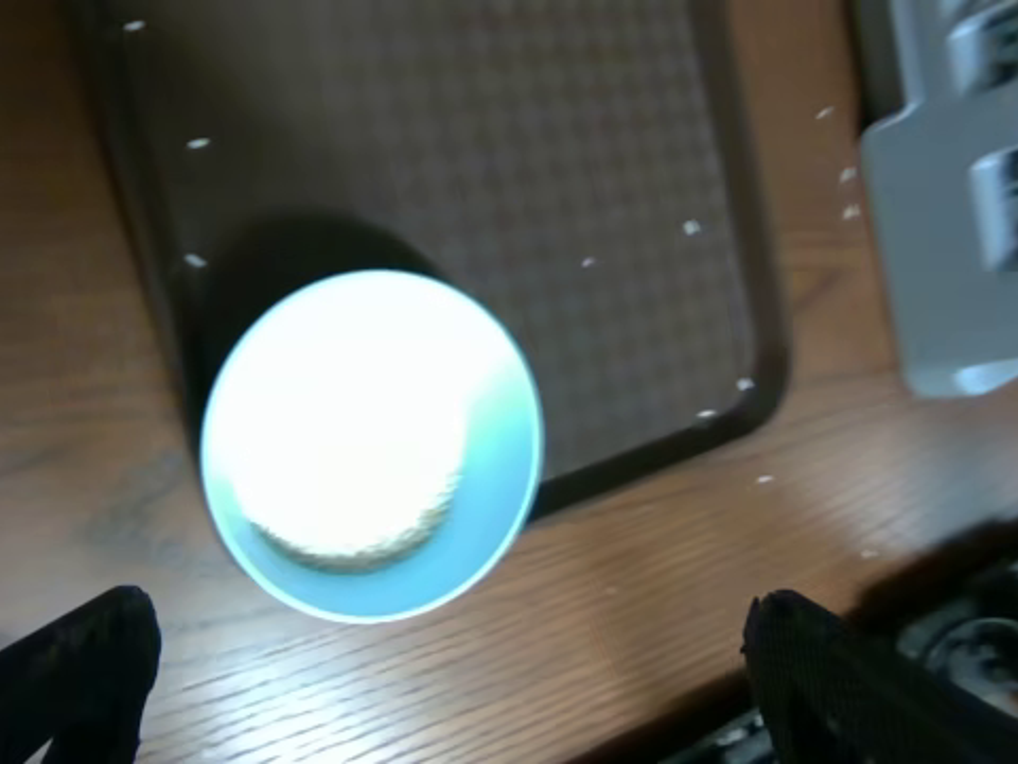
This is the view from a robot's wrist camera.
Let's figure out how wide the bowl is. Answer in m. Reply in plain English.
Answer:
0.120 m, roughly.
